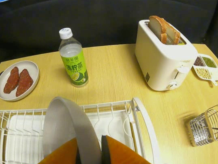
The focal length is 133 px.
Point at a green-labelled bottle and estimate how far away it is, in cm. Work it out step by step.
Location: (73, 58)
Edges: (62, 60), (83, 53)
Size in pixels = √((83 − 62)² + (60 − 53)²) = 22 px
Real size ≈ 5.7 cm
Distance = focal length × real size / size in pixels = 133 × 5.7 / 22 = 34.5 cm
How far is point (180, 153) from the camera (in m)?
0.254
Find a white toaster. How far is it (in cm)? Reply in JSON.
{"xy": [164, 58], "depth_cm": 28.3}
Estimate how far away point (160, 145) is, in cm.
28.5
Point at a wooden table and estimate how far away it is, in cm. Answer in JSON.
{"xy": [115, 75], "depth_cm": 45.7}
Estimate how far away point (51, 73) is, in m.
0.489
